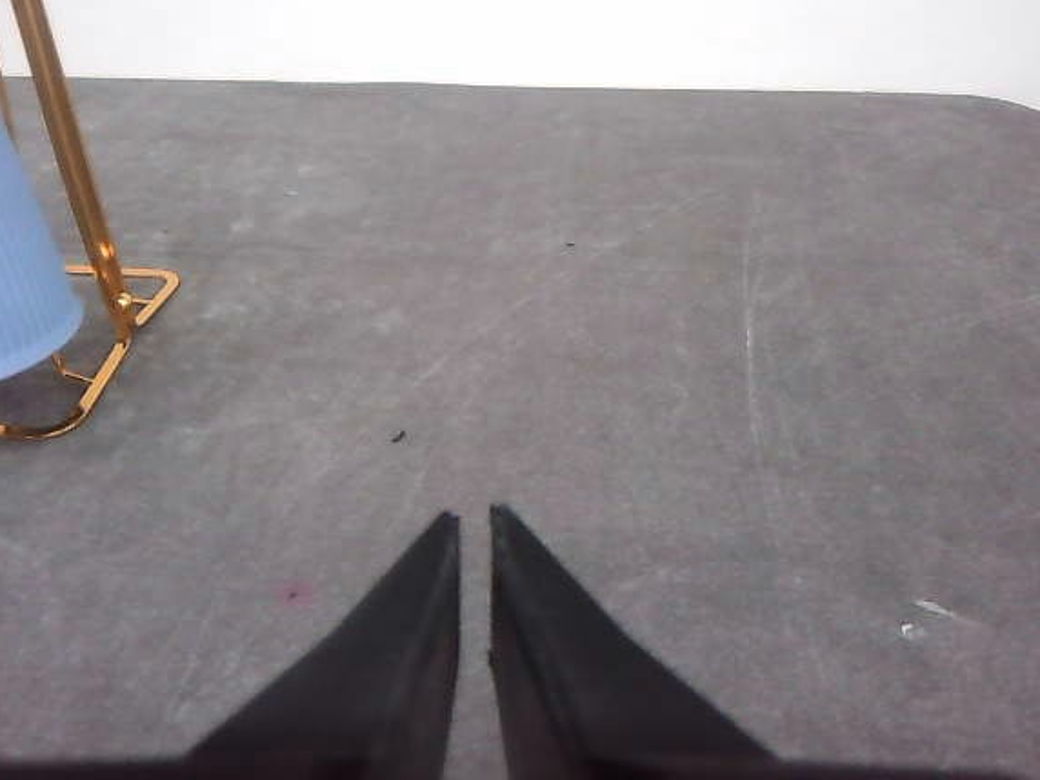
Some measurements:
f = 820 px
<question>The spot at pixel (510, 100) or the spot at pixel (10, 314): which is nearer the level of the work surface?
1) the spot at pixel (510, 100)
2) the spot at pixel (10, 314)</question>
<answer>1) the spot at pixel (510, 100)</answer>
